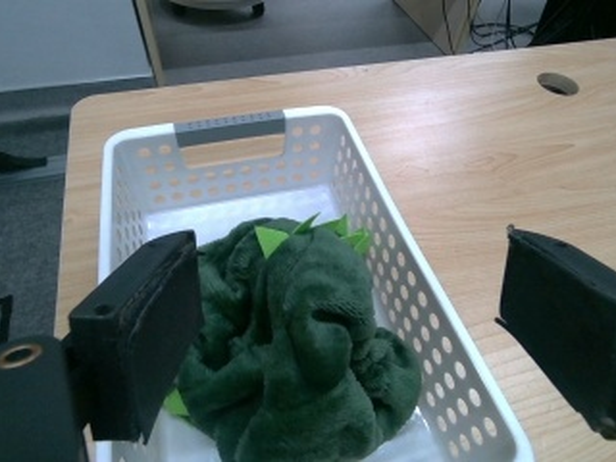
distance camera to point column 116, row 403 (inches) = 2.6
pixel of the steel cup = not in this picture
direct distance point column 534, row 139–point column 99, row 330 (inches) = 18.4
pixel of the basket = column 337, row 160
